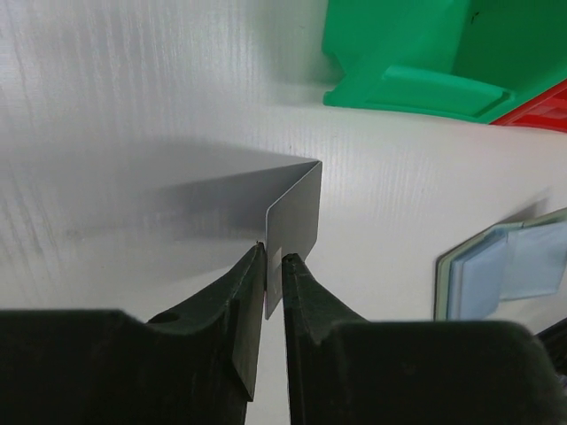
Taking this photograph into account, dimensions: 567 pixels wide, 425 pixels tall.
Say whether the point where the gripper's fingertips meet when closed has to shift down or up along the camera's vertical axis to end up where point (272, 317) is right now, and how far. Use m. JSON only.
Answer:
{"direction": "down", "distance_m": 0.049}

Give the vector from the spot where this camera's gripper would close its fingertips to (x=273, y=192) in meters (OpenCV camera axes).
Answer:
(-0.001, -0.033, 0.048)

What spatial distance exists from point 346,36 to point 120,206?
13.0 cm

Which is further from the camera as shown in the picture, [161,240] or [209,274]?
[209,274]

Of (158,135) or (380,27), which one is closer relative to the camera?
(380,27)

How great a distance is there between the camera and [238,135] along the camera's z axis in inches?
6.92

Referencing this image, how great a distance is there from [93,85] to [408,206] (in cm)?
21.1

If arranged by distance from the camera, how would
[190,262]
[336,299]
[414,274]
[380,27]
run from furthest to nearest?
[414,274]
[190,262]
[380,27]
[336,299]

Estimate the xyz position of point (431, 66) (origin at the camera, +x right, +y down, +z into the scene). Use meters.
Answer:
(0.090, -0.093, 0.214)

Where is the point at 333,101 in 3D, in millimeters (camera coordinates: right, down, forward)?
(22, -54, 162)

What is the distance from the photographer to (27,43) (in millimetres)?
125

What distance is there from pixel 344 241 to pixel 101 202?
15.0 cm

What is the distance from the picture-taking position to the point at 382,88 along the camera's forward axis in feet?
0.517

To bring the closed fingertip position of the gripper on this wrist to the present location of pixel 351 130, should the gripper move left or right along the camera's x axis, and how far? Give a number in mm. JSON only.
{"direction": "right", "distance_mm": 46}

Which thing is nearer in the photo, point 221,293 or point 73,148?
point 221,293

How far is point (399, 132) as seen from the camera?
0.226m

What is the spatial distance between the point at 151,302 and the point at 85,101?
105 millimetres

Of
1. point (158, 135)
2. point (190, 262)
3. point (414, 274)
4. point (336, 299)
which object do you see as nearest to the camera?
point (336, 299)

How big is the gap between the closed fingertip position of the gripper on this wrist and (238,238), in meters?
0.054

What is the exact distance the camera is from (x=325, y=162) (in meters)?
0.207

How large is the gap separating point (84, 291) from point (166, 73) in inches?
4.36

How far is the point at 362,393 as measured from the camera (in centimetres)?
2.9

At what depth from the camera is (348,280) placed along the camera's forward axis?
0.838 feet

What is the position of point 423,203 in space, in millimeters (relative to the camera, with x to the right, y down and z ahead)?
(104, -10, 263)

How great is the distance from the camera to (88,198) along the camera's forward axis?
154 mm

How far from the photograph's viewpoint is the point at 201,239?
0.615 feet

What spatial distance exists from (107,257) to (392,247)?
0.195 m
